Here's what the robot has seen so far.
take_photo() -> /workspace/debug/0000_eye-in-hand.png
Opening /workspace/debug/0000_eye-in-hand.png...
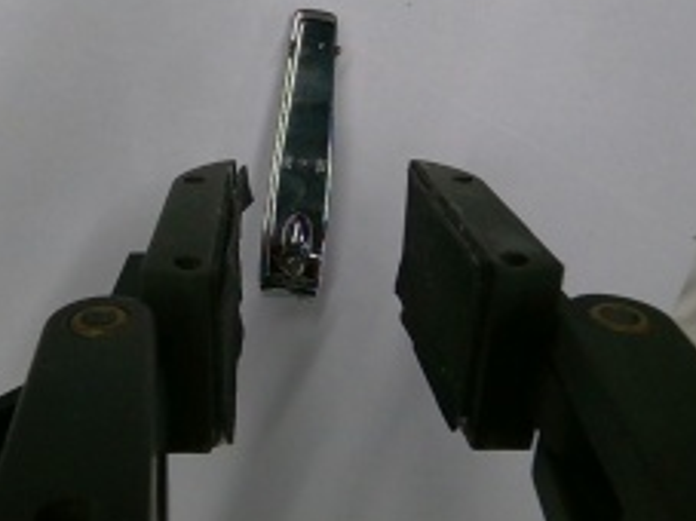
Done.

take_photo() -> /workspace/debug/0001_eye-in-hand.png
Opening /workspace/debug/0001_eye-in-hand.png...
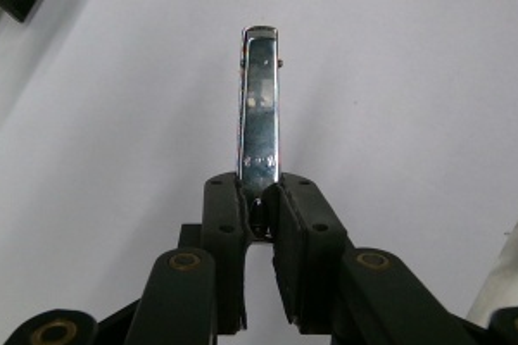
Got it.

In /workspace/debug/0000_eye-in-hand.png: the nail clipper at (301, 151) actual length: 5.6 cm
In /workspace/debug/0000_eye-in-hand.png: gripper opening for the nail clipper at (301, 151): 1.1 cm
